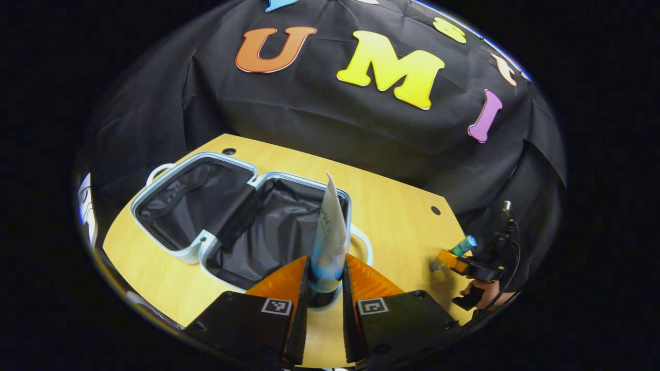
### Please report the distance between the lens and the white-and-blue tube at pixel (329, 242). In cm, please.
9.3 centimetres

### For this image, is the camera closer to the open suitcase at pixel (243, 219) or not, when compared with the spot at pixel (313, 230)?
yes

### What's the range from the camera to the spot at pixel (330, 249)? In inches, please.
3.6 inches

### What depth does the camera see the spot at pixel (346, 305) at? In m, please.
0.064 metres

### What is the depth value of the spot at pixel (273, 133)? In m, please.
0.579 metres

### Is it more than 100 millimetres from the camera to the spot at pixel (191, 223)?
yes

